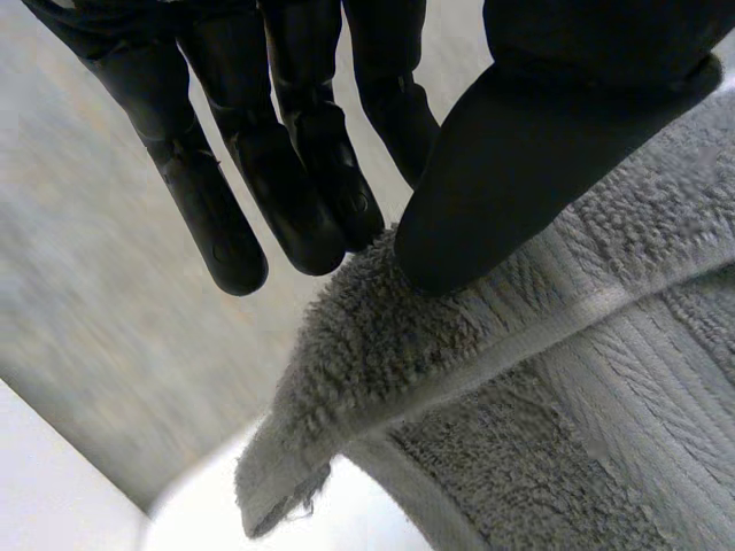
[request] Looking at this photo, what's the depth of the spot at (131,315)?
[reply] 0.559 meters.
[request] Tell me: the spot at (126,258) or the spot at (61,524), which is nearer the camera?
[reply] The spot at (61,524).
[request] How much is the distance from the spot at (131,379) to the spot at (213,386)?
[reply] 0.101 meters.
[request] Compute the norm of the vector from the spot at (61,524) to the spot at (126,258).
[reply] 0.290 meters.
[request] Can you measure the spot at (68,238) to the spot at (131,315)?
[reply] 0.114 meters.
